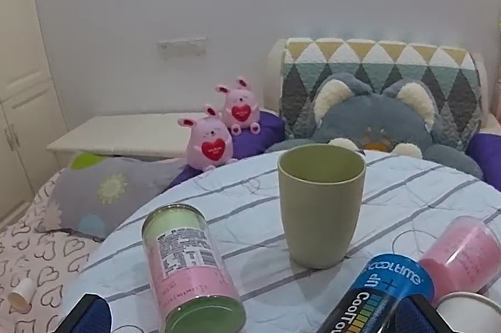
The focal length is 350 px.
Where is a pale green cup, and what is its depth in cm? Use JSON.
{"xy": [329, 214], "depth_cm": 28.1}
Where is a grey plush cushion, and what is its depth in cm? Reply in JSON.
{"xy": [91, 201], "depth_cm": 109.2}
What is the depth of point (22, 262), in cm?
100.9
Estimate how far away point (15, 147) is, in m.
1.55
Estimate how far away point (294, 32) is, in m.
1.16
